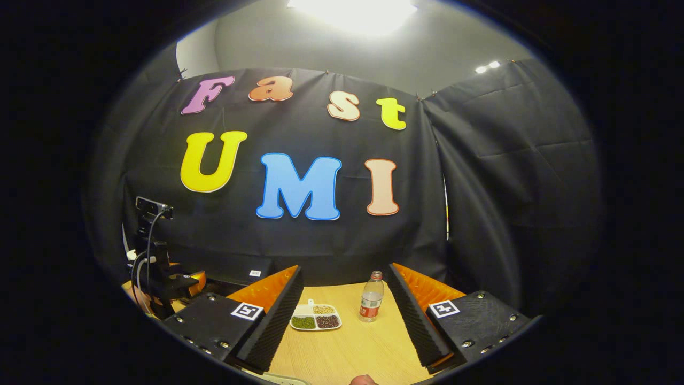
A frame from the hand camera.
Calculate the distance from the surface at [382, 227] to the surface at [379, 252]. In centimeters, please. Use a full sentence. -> The actual distance between the surface at [382, 227] and the surface at [379, 252] is close to 13.7 centimetres.
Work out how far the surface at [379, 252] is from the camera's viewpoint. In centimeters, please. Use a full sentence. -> In camera coordinates, the surface at [379, 252] has a depth of 76.7 centimetres.
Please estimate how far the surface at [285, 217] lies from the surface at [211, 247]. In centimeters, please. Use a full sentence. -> The estimated distance from the surface at [211, 247] to the surface at [285, 217] is 37.4 centimetres.
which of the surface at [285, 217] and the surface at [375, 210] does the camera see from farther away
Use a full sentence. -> Of the surface at [285, 217] and the surface at [375, 210], the one with the larger depth is the surface at [375, 210].
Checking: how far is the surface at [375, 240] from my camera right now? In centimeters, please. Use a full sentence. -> The photo places the surface at [375, 240] at a depth of 76.9 centimetres.
